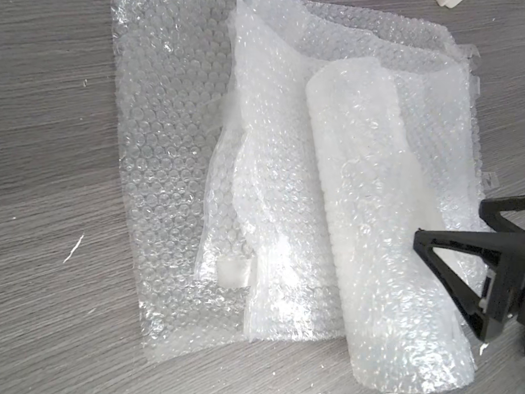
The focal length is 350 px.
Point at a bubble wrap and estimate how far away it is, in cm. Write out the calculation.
Position in the image: (407, 342)
Opposite edges: (357, 59), (417, 392)
Apparent size = √((417 - 357)² + (392 - 59)²) = 338 px
Actual size ≈ 26.8 cm
Distance from the camera = focal length × actual size / apparent size = 350 × 26.8 / 338 = 27.8 cm
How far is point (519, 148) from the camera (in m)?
0.47
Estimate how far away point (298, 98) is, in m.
0.32
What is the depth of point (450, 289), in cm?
23.4
